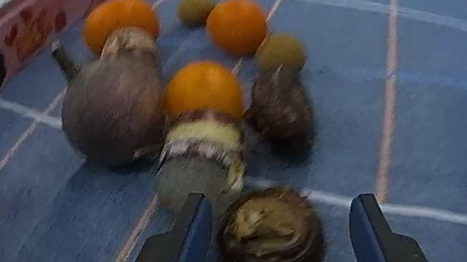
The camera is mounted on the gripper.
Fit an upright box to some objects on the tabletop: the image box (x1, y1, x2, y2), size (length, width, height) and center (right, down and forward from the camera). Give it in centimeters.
dark brown tuber: [245, 66, 315, 155]; [3.4, 2.5, 2.7]; [1.9, -0.3, 16.0] cm

